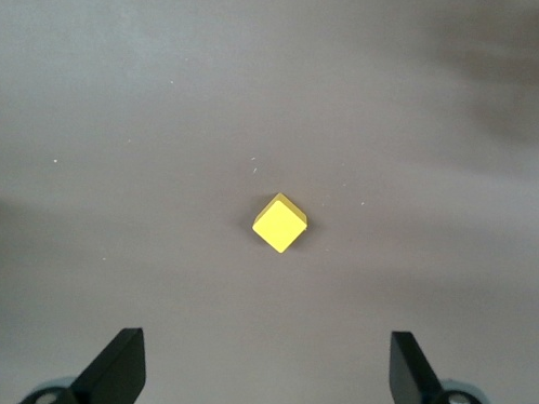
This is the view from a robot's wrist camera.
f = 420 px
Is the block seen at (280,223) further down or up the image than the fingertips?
Up.

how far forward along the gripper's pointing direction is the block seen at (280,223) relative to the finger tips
13.7 inches.

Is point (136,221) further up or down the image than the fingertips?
Up.

